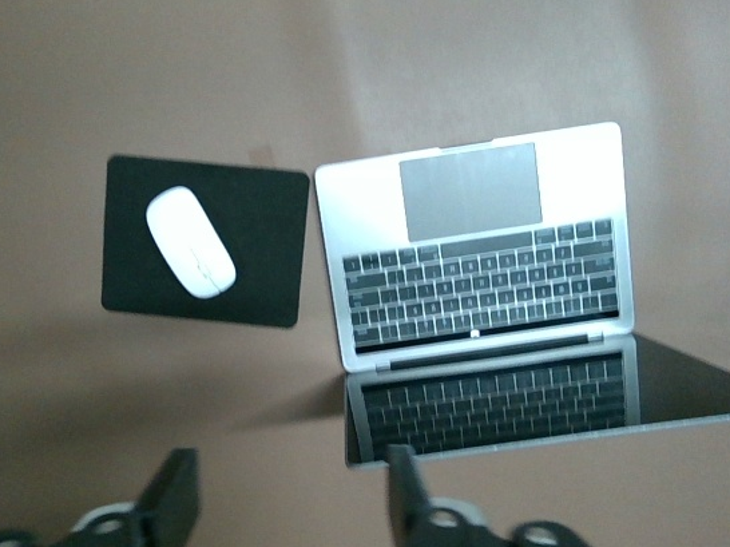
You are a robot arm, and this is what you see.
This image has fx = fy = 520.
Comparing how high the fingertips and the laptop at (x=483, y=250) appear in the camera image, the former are lower.
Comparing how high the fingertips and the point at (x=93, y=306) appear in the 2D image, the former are lower.
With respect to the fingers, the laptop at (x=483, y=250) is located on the right.
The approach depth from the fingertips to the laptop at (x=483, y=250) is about 36 cm.
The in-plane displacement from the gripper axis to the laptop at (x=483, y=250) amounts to 17 cm right and 6 cm up.
